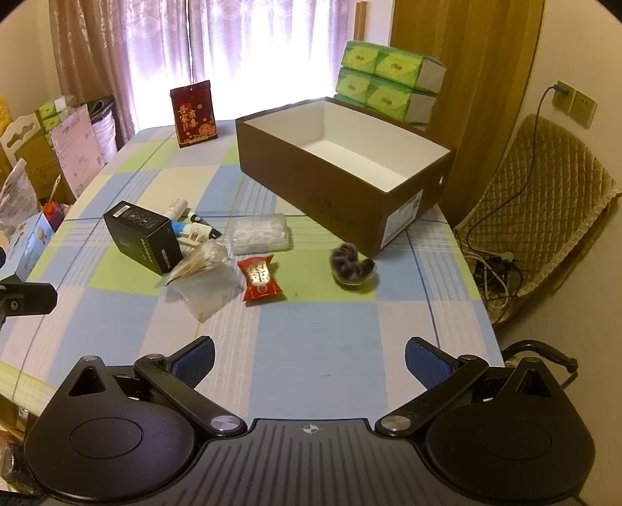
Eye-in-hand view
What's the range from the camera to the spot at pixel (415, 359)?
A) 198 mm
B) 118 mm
B)
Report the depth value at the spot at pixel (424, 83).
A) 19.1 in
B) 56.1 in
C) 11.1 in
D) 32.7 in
A)
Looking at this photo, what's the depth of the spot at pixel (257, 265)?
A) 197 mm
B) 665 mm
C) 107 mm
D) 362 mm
D)
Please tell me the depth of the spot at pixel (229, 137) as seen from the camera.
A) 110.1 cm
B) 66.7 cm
B)
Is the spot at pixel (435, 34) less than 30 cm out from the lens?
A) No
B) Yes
A)
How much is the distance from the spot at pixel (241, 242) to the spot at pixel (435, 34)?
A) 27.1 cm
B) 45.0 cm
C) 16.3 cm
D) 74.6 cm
D)
